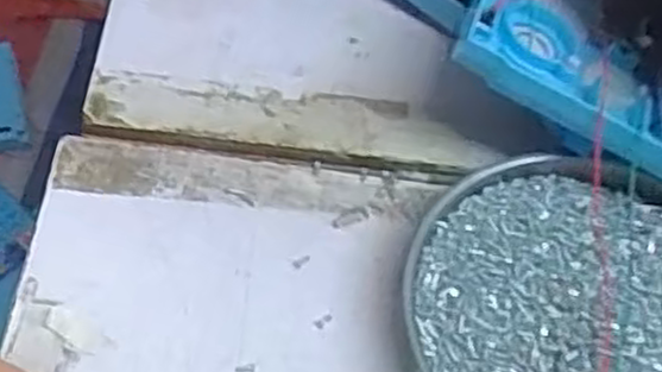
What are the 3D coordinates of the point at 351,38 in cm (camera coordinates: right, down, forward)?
(0.8, -6.5, 40.5)

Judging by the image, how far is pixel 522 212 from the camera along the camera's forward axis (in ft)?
1.158

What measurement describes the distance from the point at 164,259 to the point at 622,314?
0.553 ft

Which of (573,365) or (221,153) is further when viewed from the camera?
(221,153)

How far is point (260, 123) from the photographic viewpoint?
37.1 cm

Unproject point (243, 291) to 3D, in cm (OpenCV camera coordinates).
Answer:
(-3.3, 4.0, 33.7)

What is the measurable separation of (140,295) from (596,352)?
0.542 feet

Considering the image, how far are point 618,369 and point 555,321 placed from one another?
0.026 meters

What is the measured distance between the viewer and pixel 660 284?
345 millimetres

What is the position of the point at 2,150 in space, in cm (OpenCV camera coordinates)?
(-42.6, -4.8, 113.7)

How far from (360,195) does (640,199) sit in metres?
0.106

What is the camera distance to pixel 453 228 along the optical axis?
34.2cm

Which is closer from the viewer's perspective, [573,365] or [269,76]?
[573,365]

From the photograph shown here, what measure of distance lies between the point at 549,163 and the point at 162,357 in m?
0.166

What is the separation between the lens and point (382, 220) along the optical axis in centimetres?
36.4

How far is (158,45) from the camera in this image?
0.385 metres

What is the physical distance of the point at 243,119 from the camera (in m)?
0.369

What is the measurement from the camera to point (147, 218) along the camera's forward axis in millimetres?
350

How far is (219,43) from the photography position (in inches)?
15.48

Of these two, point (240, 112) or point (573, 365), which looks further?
point (240, 112)

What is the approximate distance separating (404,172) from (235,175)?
0.069 meters
